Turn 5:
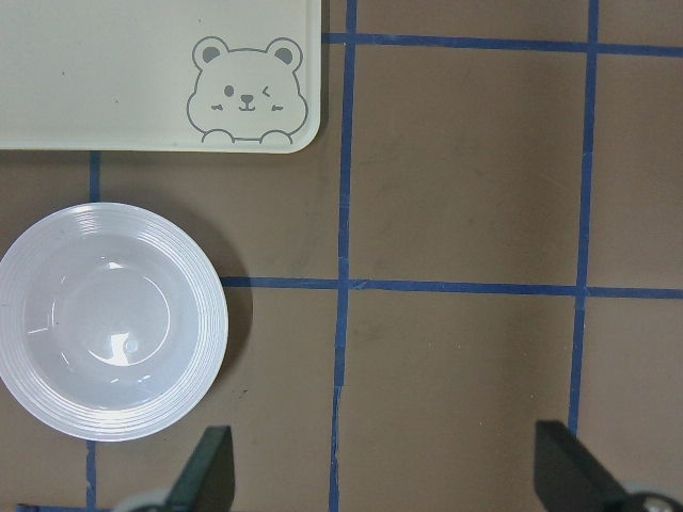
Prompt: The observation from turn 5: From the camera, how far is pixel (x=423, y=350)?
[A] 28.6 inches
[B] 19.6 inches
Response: [B] 19.6 inches

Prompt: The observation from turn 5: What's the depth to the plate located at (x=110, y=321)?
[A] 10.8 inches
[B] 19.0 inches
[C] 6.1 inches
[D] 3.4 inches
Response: [B] 19.0 inches

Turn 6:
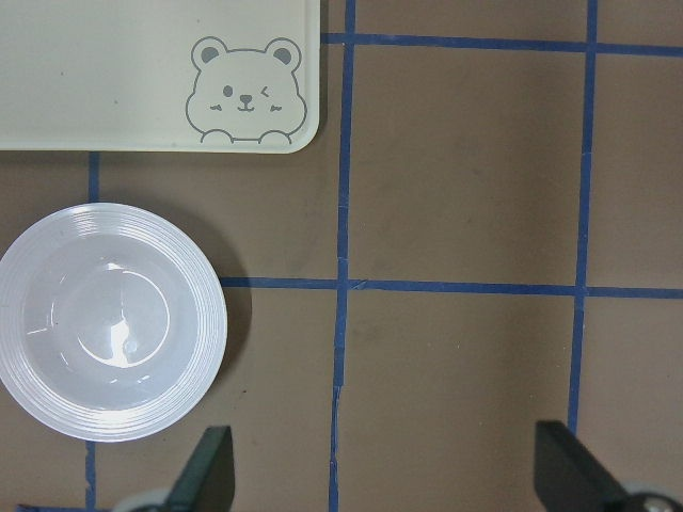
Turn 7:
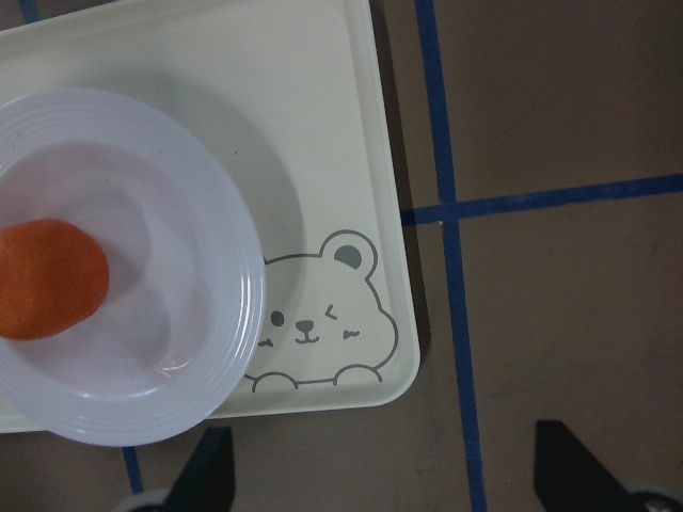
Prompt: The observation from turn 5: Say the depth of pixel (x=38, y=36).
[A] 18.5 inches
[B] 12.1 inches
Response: [A] 18.5 inches

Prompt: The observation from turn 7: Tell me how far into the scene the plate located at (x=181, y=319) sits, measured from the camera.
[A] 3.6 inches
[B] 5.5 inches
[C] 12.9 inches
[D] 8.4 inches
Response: [C] 12.9 inches

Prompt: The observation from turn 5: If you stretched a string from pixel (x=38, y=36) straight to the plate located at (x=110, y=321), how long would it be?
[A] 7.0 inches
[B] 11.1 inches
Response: [B] 11.1 inches

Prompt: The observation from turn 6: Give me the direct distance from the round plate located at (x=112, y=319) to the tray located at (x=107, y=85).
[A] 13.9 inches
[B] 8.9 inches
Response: [B] 8.9 inches

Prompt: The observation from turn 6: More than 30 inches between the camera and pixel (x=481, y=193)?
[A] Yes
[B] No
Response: [B] No

